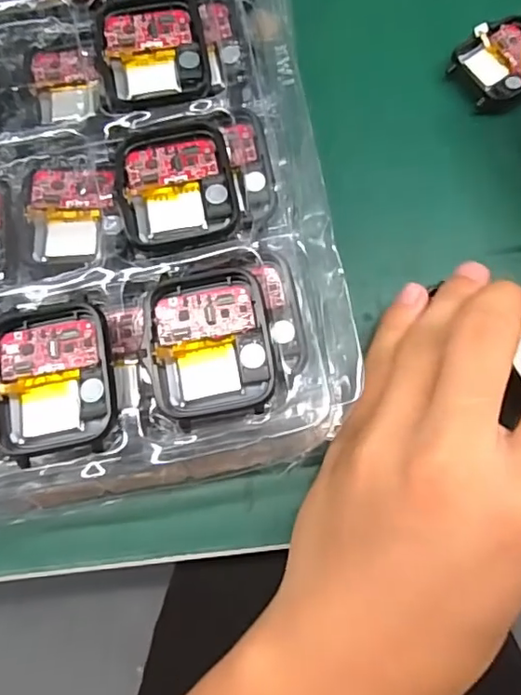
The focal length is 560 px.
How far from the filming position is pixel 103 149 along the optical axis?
0.187 meters

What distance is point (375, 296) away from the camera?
9.55 inches

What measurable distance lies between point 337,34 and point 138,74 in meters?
0.117

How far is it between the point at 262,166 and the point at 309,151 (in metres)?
0.019

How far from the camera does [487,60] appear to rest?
0.831ft

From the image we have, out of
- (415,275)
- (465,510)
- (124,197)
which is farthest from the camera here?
(415,275)

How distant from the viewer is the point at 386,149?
0.256 metres

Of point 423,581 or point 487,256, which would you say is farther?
point 487,256

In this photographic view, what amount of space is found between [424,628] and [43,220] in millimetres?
176

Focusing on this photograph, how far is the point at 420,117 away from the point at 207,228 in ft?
0.451

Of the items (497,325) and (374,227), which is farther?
(374,227)

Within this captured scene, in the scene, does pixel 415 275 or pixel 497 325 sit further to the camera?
pixel 415 275

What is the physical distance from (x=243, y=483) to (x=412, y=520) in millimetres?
79

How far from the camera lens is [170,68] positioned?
0.646 feet

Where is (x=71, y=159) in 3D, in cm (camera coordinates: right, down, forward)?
(-6.7, -6.7, 19.6)

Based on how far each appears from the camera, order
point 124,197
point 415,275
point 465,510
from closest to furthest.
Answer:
point 465,510 < point 124,197 < point 415,275

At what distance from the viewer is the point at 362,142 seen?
25.5 cm

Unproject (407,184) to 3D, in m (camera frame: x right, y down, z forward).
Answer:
(0.067, -0.075, 0.254)

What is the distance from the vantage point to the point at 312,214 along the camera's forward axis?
0.191 metres

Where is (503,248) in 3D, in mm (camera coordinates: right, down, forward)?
(108, -44, 246)

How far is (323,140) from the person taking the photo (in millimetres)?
250

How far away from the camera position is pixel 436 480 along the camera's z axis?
166 mm
